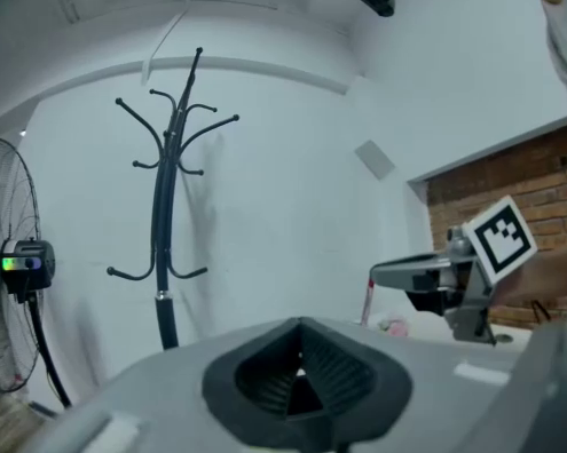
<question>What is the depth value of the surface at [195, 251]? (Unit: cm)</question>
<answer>62.5 cm</answer>
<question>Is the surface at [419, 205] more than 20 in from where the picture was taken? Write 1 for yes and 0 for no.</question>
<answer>1</answer>
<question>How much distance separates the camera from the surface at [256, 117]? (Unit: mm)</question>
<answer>784 mm</answer>
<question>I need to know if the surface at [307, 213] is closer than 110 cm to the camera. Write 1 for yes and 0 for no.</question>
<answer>1</answer>
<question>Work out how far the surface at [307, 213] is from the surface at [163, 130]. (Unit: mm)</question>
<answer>763 mm</answer>
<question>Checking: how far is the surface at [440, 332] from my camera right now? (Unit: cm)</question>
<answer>39.9 cm</answer>
